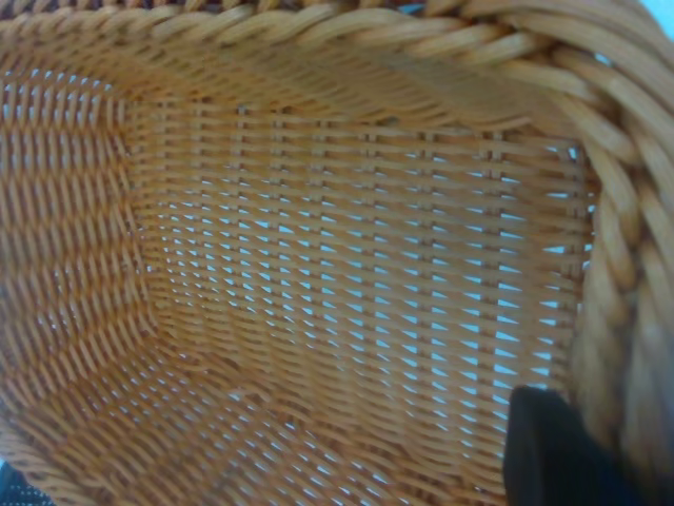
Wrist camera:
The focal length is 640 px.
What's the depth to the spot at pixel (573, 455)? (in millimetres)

95 millimetres

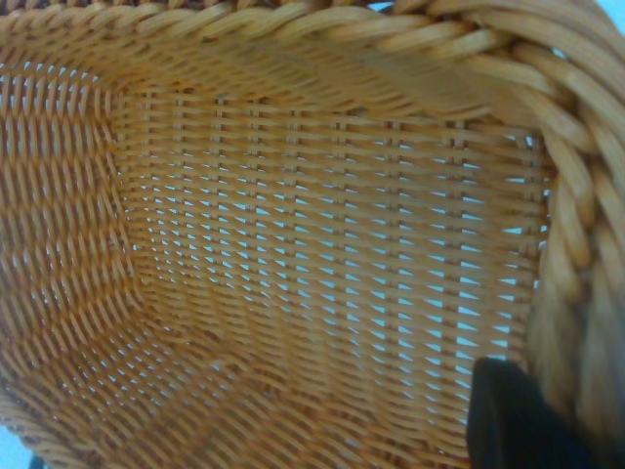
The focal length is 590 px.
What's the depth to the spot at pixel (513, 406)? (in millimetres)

100 millimetres

